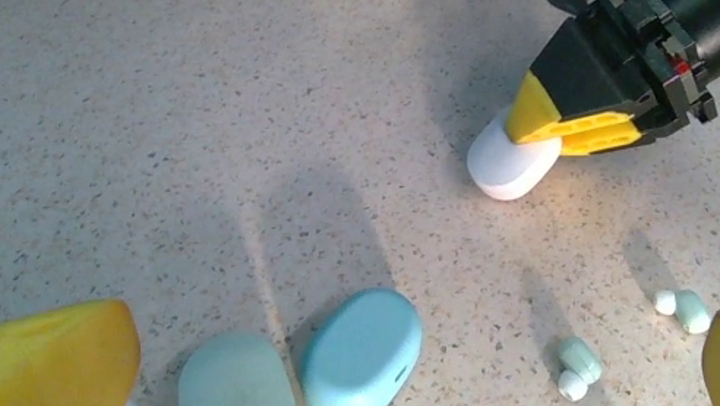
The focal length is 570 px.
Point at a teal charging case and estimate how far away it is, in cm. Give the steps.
Pixel: (357, 362)
Edge pixels: (323, 325), (398, 390)
Span in pixels = √((398 − 323)² + (390 − 325)²) = 99 px
Physical span ≈ 4.0 cm
Distance = focal length × physical span / span in pixels = 570 × 4.0 / 99 = 23.0 cm
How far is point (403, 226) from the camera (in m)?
0.314
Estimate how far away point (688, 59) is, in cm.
26.6
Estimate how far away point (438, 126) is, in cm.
37.8
